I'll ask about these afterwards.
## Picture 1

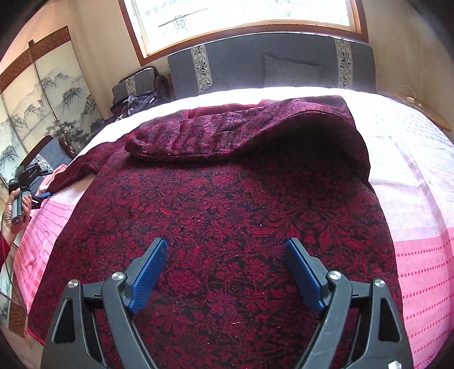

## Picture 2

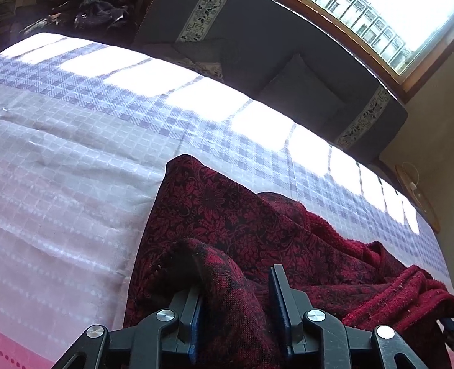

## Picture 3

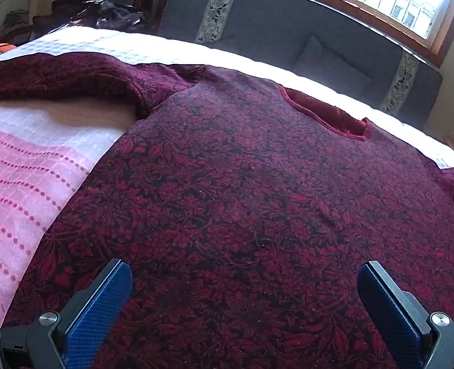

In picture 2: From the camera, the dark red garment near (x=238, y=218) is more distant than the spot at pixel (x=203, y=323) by ten centimetres.
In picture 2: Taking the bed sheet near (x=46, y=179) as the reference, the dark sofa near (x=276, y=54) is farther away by eighty-two centimetres.
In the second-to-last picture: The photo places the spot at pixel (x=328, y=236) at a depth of twenty-four centimetres.
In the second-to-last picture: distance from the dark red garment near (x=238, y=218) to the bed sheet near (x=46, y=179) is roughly seventeen centimetres
